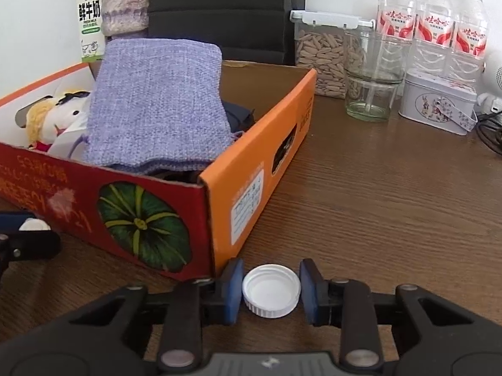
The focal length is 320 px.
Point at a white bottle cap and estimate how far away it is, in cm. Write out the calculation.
Position in the image: (271, 290)
Endpoints: (271, 263), (271, 319)
Apparent size = 319 − 263 = 56 px
Actual size ≈ 2.8 cm
Depth = focal length × actual size ÷ apparent size = 320 × 2.8 ÷ 56 = 16.0 cm
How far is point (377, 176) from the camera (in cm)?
27.3
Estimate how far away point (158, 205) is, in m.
0.133
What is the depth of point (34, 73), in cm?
79.7
